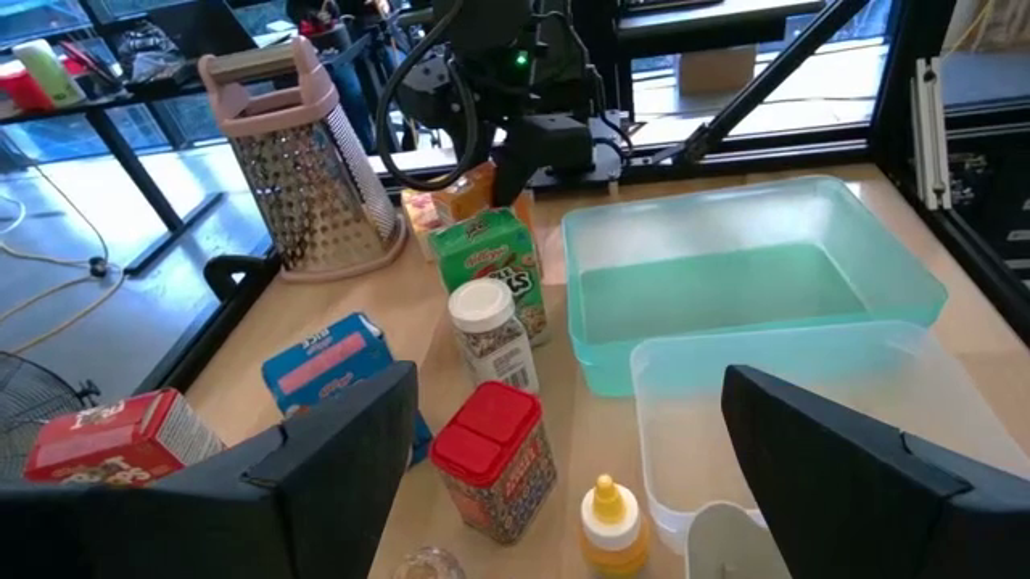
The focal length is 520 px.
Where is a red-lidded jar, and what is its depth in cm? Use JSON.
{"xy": [491, 457], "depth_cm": 29.7}
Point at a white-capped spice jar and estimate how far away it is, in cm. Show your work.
Location: (491, 335)
Edges: (460, 350), (525, 330)
Apparent size = √((525 − 460)² + (350 − 330)²) = 68 px
Actual size ≈ 4.9 cm
Distance = focal length × actual size / apparent size = 520 × 4.9 / 68 = 37.5 cm
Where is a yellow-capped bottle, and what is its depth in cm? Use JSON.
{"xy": [613, 537], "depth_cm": 23.8}
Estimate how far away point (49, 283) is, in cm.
263.7
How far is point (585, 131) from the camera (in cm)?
38.9
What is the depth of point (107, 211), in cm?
321.2
